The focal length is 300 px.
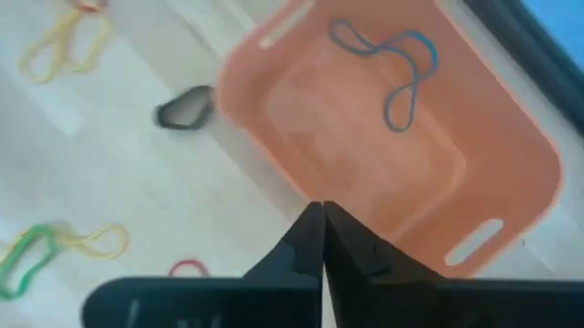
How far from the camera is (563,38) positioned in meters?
0.251

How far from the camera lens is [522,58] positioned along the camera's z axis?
255 mm

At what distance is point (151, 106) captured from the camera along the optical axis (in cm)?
25.9

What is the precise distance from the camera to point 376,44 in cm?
24.8

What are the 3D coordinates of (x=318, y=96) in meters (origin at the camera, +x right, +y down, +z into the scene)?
(0.023, -0.057, 0.254)

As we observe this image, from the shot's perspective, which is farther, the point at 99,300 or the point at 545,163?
the point at 545,163

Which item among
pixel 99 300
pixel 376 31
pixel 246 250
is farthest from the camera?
pixel 246 250

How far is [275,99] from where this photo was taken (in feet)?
0.840

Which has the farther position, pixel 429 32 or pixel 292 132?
pixel 292 132

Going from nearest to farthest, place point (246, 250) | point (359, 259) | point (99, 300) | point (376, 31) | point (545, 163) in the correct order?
1. point (99, 300)
2. point (359, 259)
3. point (545, 163)
4. point (376, 31)
5. point (246, 250)

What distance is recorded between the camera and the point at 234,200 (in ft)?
0.865

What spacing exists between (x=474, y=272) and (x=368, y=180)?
0.103 m

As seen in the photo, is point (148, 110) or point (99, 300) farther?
point (148, 110)

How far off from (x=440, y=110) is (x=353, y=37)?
0.096m

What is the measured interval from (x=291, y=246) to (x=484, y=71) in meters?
0.195

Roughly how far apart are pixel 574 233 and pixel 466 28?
0.680 feet

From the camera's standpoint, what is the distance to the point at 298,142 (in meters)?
0.258

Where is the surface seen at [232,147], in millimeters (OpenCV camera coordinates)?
(-51, -14, 261)

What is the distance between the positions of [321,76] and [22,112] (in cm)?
26.4

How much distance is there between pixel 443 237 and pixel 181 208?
0.218 metres

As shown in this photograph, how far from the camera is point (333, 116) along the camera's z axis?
25.5 cm

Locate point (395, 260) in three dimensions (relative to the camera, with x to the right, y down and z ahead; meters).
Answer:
(0.022, 0.021, 0.062)

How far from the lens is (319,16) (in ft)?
0.721
